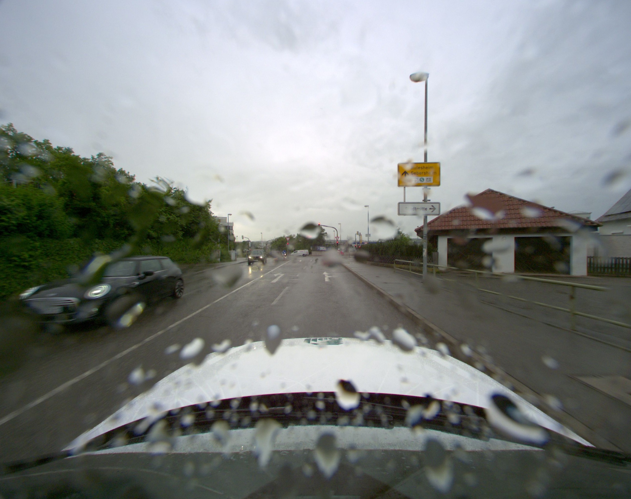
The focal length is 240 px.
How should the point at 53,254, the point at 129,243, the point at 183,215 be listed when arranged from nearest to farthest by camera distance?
the point at 53,254, the point at 129,243, the point at 183,215

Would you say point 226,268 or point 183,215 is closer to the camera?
point 183,215

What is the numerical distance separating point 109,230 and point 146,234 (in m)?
2.22

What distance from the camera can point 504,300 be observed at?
6518mm

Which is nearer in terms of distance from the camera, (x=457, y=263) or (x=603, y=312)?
(x=603, y=312)

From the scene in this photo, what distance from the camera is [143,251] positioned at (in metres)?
12.7

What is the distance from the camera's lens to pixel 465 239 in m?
15.2

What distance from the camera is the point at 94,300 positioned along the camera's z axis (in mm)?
5185

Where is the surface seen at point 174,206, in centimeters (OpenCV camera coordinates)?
(-978, -277, 1594)

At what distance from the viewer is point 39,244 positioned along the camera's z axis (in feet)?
24.0

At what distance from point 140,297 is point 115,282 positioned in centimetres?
64

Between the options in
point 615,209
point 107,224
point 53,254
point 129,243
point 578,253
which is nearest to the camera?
point 53,254

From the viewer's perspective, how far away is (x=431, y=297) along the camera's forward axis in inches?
258

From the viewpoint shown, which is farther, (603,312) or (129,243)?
(129,243)

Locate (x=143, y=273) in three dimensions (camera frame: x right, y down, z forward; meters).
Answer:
(-4.64, 0.66, 6.22)

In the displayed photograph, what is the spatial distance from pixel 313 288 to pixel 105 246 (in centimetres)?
919

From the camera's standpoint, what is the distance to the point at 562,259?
13.1 metres

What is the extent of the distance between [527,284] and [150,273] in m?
14.2

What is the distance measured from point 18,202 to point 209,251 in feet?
74.8

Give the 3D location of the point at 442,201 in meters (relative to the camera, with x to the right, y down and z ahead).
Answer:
(4.56, -1.70, 8.77)

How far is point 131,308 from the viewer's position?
5621 mm

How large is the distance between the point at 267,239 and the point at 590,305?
108 ft

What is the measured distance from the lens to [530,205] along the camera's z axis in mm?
13955
